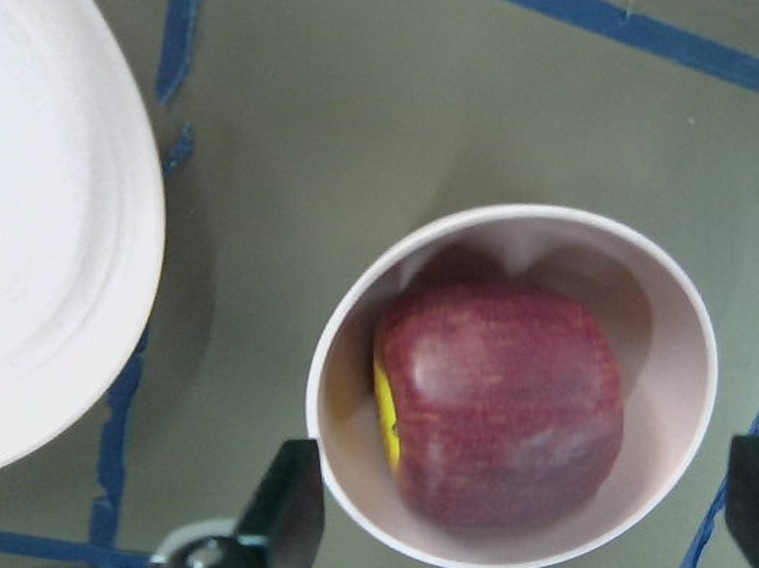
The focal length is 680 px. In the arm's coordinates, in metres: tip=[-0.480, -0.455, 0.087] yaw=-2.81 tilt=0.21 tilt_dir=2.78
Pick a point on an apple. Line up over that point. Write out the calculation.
Apple: pixel (498, 385)
Going straight down, the gripper lands at: (506, 422)
Gap right in the picture ≈ -0.002 m
Gap up in the picture ≈ 0.008 m
Picture right, in the arm's axes = (cos(yaw), sin(yaw)) = (cos(-2.81), sin(-2.81)) = (-0.946, -0.326)
Picture up, in the arm's axes = (-sin(yaw), cos(yaw)) = (0.326, -0.946)
Move = gap right × picture right + gap up × picture up = -0.002 × (-0.946, -0.326) + 0.008 × (0.326, -0.946) = (0.005, -0.007) m
Goal = tip + move = (-0.480, -0.455) + (0.005, -0.007) = (-0.475, -0.462) m
Distance to move = √(0.005² + (-0.007)²) = 0.009 m
Lined up before the move (within 0.02 m)? 0.009 < 0.02, so yes
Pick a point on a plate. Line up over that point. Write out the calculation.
Plate: pixel (81, 186)
Going straight down, the gripper lands at: (506, 422)
Gap right in the picture ≈ -0.116 m
Gap up in the picture ≈ 0.057 m
Picture right, in the arm's axes = (cos(yaw), sin(yaw)) = (cos(-2.81), sin(-2.81)) = (-0.946, -0.326)
Picture up, in the arm's axes = (-sin(yaw), cos(yaw)) = (0.326, -0.946)
Move = gap right × picture right + gap up × picture up = -0.116 × (-0.946, -0.326) + 0.057 × (0.326, -0.946) = (0.128, -0.016) m
Goal = tip + move = (-0.480, -0.455) + (0.128, -0.016) = (-0.352, -0.471) m
Distance to move = √(0.128² + (-0.016)²) = 0.129 m
Lined up before the move (within 0.02 m)? 0.129 ≥ 0.02, so no
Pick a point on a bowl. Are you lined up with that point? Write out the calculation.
Bowl: pixel (585, 255)
Going straight down, the gripper lands at: (506, 422)
Gap right in the picture ≈ 0.034 m
Gap up in the picture ≈ 0.031 m
Picture right, in the arm's axes = (cos(yaw), sin(yaw)) = (cos(-2.81), sin(-2.81)) = (-0.946, -0.326)
Picture up, in the arm's axes = (-sin(yaw), cos(yaw)) = (0.326, -0.946)
Move = gap right × picture right + gap up × picture up = 0.034 × (-0.946, -0.326) + 0.031 × (0.326, -0.946) = (-0.022, -0.040) m
Goal = tip + move = (-0.480, -0.455) + (-0.022, -0.040) = (-0.502, -0.495) m
Distance to move = √((-0.022)² + (-0.040)²) = 0.046 m
Lined up (within 0.02 m)? 0.046 ≥ 0.02, so no
